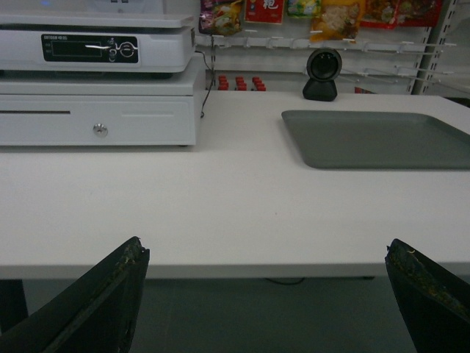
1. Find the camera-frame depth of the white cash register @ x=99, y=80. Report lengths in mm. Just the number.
441
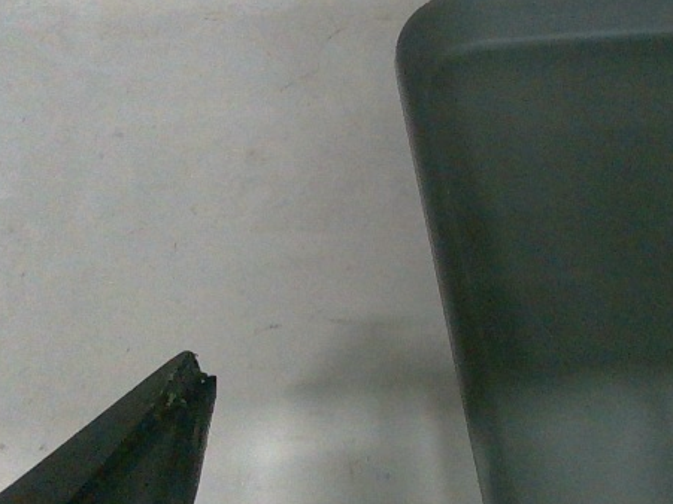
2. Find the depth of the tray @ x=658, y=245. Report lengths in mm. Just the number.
146
